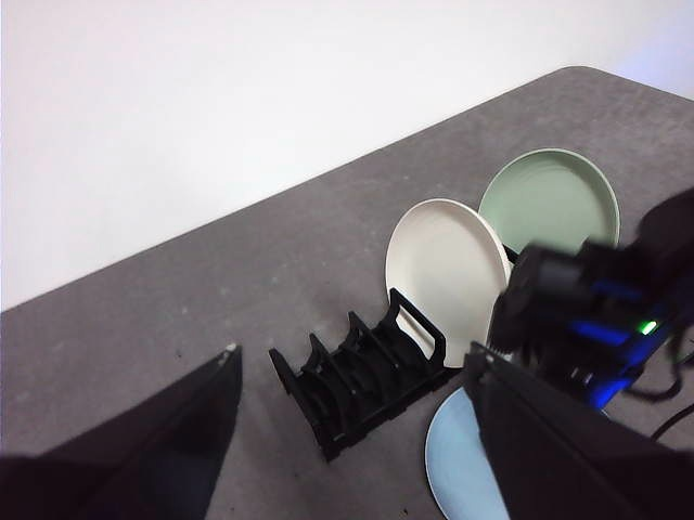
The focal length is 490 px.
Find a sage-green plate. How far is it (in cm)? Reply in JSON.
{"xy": [550, 197], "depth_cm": 63.6}
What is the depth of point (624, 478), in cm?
6.9
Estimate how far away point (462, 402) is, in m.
0.564
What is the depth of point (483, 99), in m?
1.080
